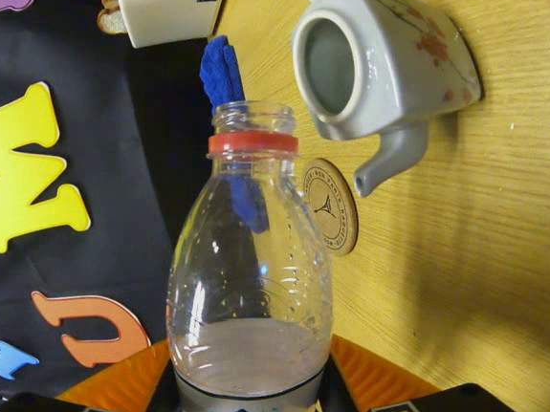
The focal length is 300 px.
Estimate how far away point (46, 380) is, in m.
0.644
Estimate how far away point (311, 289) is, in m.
0.091
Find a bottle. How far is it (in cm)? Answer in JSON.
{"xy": [251, 260], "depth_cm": 8.7}
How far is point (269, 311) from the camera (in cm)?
8.6
